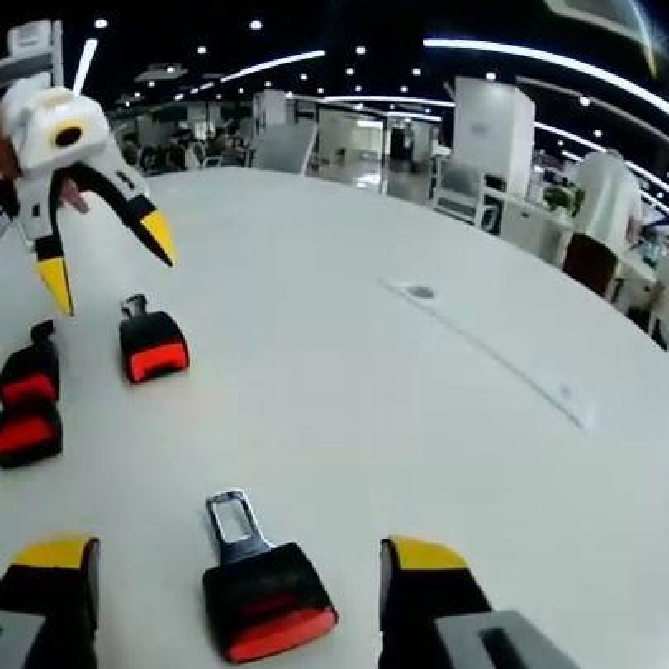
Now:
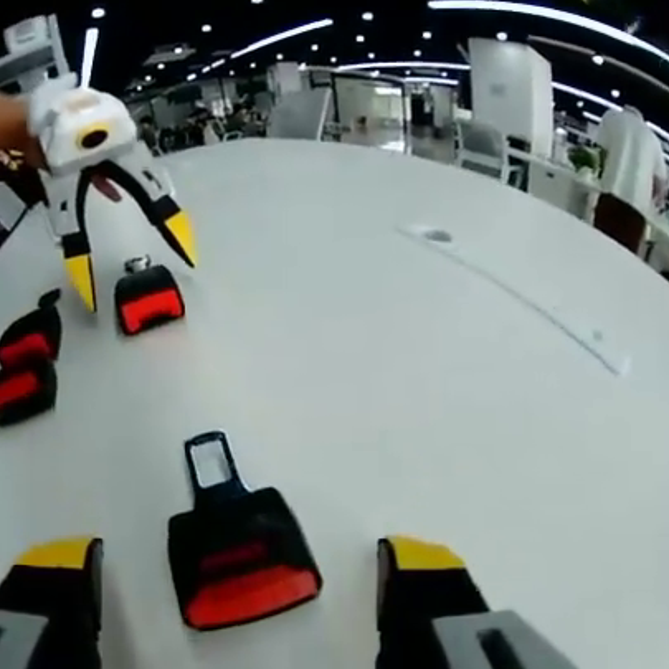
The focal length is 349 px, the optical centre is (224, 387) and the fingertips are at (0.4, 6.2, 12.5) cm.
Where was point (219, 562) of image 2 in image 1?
[249, 608]
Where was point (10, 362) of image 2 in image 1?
[13, 402]
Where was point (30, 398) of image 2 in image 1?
[40, 445]
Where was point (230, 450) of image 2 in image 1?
[249, 507]
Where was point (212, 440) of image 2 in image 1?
[231, 498]
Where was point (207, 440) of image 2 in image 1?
[227, 498]
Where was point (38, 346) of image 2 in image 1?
[42, 388]
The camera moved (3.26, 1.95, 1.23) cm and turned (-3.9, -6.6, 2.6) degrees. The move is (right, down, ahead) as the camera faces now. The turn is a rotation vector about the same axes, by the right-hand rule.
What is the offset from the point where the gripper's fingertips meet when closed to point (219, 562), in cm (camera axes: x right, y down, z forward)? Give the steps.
Match in image 1: (249, 608)
Lens distortion: too large to triangulate
Estimated depth ≈ 10.5 cm
Right of the camera ≈ -0.2 cm
Down from the camera ≈ 5.8 cm
Offset = (right, down, depth) - fingertips = (-0.2, 5.8, 10.5) - (0.4, 6.2, 12.5) = (-0.6, -0.4, -2.0) cm
Would closing now pinch that exact spot? yes
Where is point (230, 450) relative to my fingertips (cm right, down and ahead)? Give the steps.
Match in image 1: (249, 507)
Lens distortion: small
Without the rotation = (249, 507) rotated by (3.9, 6.6, -2.6) degrees = (294, 480)
Shift in x = 294 - 230 = 64 px
Pixels from centre = 294 - 224 = 70 px
Depth = (focal length * move right - pixels from centre * move ahead) / shift = (349 * 3.26 - 70 * 1.23) / 64 = (1137.74 - 86.1) / 64 = 1051.64 / 64 = 16.4 cm
Right of the camera = (x - centre x) * depth / focal length = (230 - 224) * 16.4 / 349 = 0.3 cm
Down from the camera = (y - centre y) * depth / focal length = (450 - 387) * 16.4 / 349 = 3.0 cm
Offset = (right, down, depth) - fingertips = (0.3, 3.0, 16.4) - (0.4, 6.2, 12.5) = (-0.1, -3.2, 3.9) cm
Would closing now pinch that exact spot? no
